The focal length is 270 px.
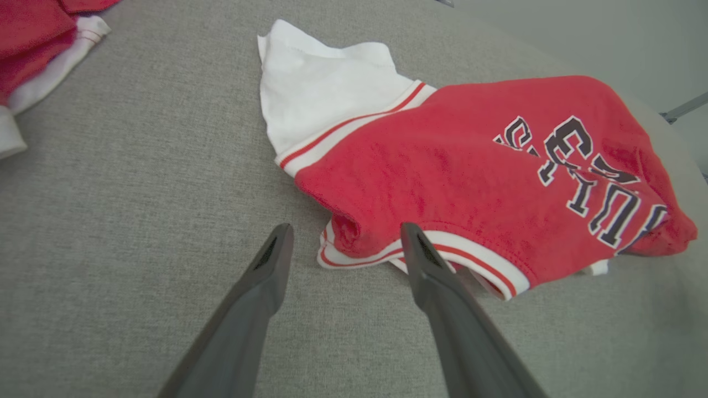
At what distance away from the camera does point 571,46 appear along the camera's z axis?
699 millimetres

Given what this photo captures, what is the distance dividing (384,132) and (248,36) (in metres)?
0.143

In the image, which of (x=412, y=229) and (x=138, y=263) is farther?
(x=138, y=263)

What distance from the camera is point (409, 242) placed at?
3.64 inches

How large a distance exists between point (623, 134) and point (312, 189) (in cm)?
34.5

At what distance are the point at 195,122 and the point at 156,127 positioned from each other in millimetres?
21

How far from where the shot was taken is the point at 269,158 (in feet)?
0.555

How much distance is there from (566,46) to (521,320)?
85.5cm

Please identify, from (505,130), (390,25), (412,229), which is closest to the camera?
(412,229)

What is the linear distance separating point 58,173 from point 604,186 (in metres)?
0.344

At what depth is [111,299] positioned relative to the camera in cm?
12.4

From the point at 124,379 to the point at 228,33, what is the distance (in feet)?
0.732

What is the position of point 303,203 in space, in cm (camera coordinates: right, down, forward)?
(-3.1, -0.5, 16.7)

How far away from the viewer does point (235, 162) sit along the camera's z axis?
16.2cm

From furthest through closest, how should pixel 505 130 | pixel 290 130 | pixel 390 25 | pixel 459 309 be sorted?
1. pixel 390 25
2. pixel 505 130
3. pixel 290 130
4. pixel 459 309

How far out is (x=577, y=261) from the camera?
6.86 inches

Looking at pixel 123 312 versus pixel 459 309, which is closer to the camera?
pixel 459 309

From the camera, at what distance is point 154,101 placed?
160 mm

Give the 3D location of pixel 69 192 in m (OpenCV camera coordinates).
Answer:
(-0.146, -0.010, 0.131)

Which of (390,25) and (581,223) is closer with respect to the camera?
(581,223)

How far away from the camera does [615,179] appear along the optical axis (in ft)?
0.782

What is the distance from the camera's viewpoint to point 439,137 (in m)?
0.160

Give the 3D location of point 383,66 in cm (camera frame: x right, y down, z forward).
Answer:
(2.1, -10.7, 19.8)
